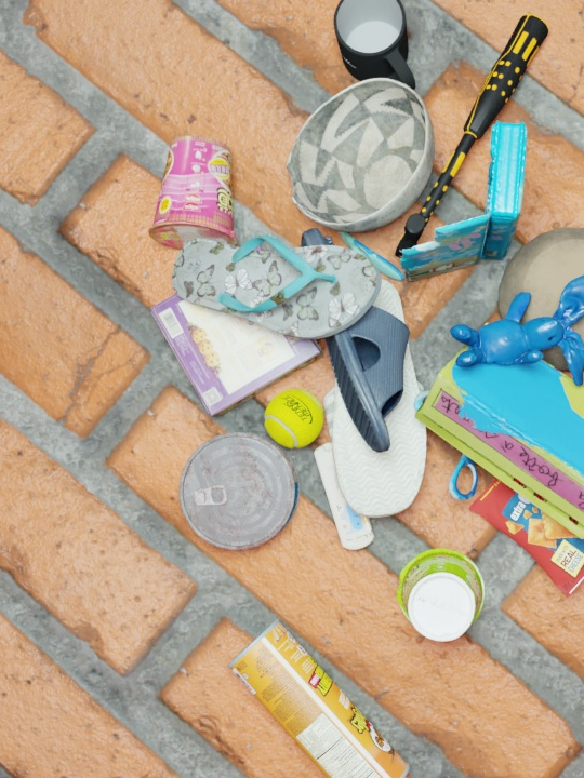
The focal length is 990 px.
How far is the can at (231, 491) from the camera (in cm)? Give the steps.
Edges: (179, 492), (297, 492)
Real span ≈ 13.4 cm
Apparent span = 297 − 179 = 118 px
Distance from the camera = focal length × real span / apparent span = 990 × 13.4 / 118 = 112.4 cm
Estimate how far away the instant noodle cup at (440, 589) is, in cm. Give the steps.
Edges: (440, 548), (440, 642)
Real span ≈ 10.1 cm
Apparent span = 642 − 548 = 94 px
Distance from the camera = focal length × real span / apparent span = 990 × 10.1 / 94 = 106.4 cm
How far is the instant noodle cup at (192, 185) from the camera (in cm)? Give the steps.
Edges: (181, 137), (181, 248)
Real span ≈ 12.5 cm
Apparent span = 248 − 137 = 111 px
Distance from the camera = focal length × real span / apparent span = 990 × 12.5 / 111 = 111.5 cm
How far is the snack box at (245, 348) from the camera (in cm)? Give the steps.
Edges: (204, 405), (315, 341)
Real span ≈ 14.6 cm
Apparent span = √((315 − 204)² + (405 − 341)²) = 128 px
Distance from the camera = focal length × real span / apparent span = 990 × 14.6 / 128 = 112.9 cm
